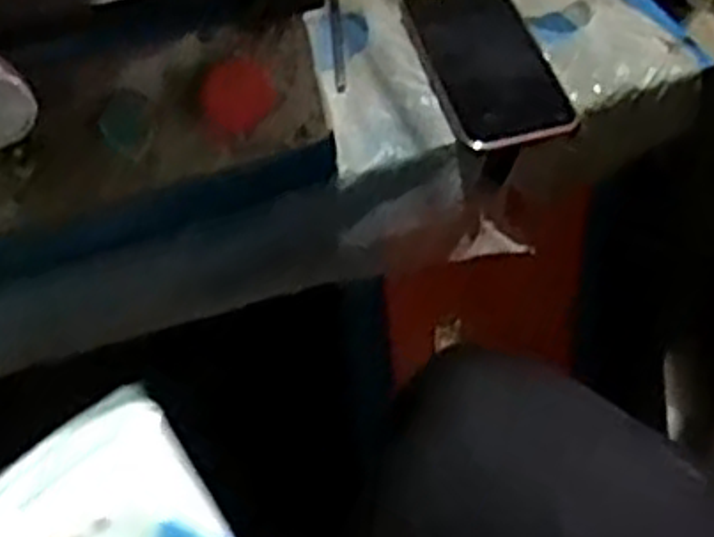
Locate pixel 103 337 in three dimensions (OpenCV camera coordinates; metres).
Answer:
(-0.155, 0.042, 0.683)

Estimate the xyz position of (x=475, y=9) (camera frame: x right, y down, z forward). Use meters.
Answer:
(0.085, -0.185, 0.758)

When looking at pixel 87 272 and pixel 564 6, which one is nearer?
pixel 87 272

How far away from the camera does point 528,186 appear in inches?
28.58

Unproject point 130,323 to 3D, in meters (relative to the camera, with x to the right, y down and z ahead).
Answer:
(-0.139, 0.033, 0.682)

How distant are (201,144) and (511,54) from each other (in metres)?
0.234

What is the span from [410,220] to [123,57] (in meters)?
0.208

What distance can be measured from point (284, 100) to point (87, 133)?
0.114m

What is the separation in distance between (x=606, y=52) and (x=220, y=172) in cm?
28.4

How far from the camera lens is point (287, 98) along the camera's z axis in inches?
25.27

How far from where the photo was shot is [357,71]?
0.736 metres

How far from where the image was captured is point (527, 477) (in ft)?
1.588

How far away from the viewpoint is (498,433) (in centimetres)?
48.5

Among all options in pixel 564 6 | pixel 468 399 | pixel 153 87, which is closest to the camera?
pixel 468 399

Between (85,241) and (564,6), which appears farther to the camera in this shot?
(564,6)

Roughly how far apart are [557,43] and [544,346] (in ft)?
1.094

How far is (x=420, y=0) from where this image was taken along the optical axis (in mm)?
763

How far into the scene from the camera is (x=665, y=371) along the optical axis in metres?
1.008

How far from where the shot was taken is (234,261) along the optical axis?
0.683 metres

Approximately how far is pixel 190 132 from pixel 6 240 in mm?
119

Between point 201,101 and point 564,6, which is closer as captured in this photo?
point 201,101

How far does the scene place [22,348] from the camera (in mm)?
667

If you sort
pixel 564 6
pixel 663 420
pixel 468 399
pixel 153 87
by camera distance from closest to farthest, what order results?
pixel 468 399, pixel 153 87, pixel 564 6, pixel 663 420
